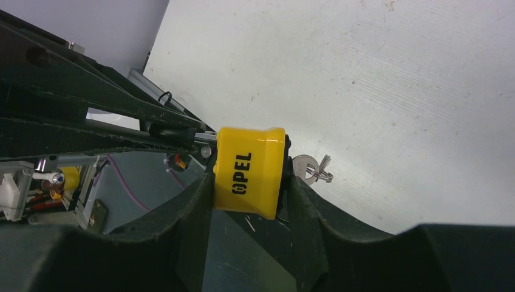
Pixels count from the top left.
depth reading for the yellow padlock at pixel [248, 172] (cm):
13
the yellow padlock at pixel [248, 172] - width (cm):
3
